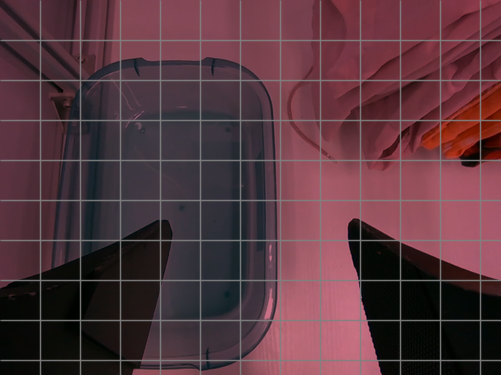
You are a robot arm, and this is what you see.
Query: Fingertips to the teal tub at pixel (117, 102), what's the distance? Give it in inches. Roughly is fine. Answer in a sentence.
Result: Measured at the fingertips, my distance to the teal tub at pixel (117, 102) is 14 inches.
